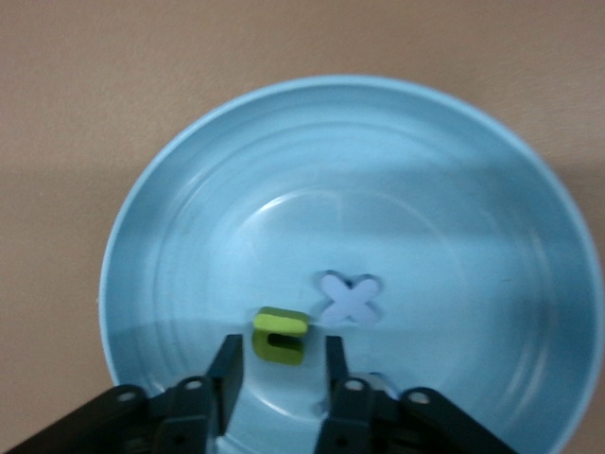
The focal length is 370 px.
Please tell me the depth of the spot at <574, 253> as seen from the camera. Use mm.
133 mm
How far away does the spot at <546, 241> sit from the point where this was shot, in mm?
139 mm
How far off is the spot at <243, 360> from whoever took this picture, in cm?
16.5 cm
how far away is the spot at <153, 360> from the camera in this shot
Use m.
0.170 m
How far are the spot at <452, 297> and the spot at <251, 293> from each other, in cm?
9.0 cm
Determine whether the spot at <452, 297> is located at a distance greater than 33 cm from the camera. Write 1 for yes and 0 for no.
0
